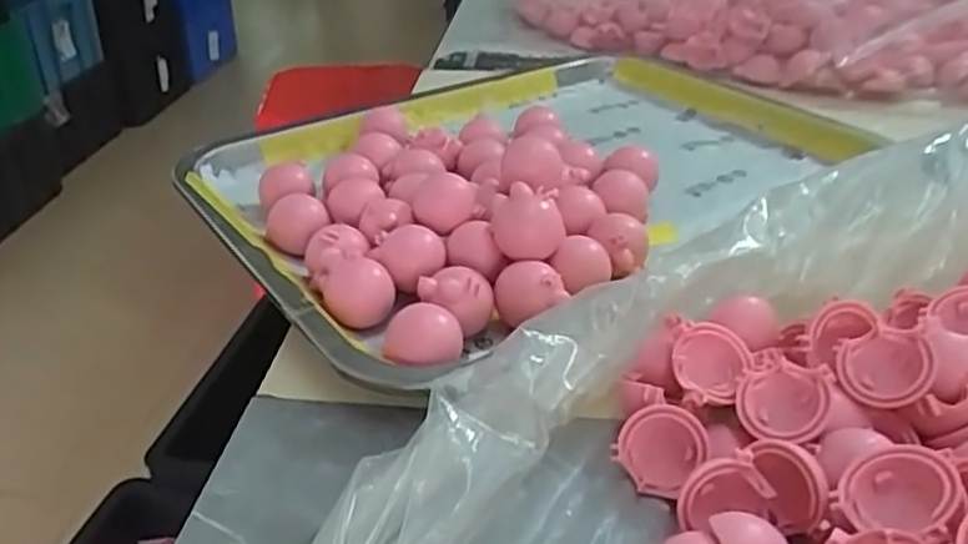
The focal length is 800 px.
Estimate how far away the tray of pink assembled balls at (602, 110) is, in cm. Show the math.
Endpoints: (253, 280), (873, 136)
Actual size ≈ 36.7 cm
Size in pixels = sqrt((873 - 253)^2 + (280 - 136)^2) = 637 px
Distance = focal length * actual size / size in pixels = 800 * 36.7 / 637 = 46.1 cm
